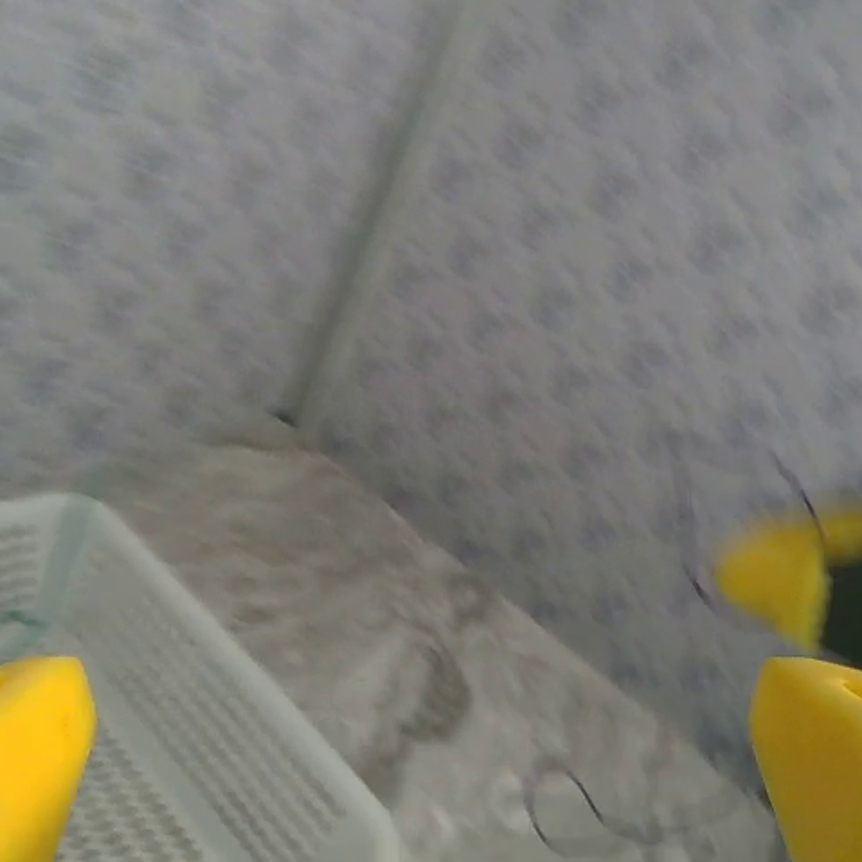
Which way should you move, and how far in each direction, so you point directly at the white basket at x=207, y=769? 13.5 cm left, 32.1 cm down
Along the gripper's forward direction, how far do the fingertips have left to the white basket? 24.6 cm
